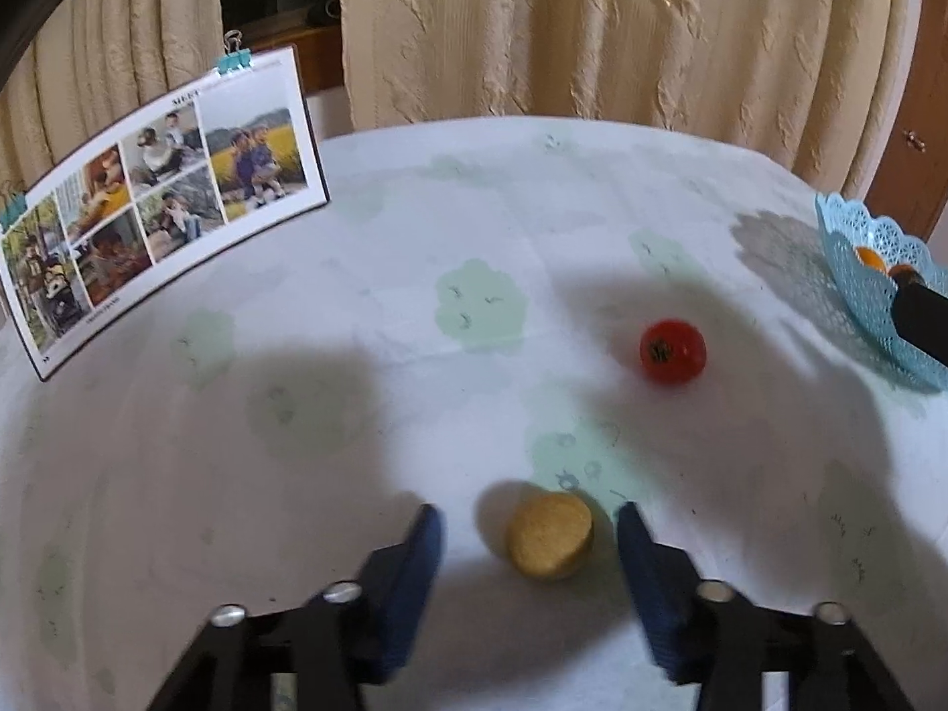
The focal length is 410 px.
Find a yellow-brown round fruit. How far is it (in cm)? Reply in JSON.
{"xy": [550, 545], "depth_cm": 10.7}
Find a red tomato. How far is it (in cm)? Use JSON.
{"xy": [672, 352], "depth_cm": 15.4}
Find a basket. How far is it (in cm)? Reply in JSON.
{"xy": [861, 280], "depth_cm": 17.7}
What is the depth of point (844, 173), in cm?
66.8
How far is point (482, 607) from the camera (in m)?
0.111
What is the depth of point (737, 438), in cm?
15.4
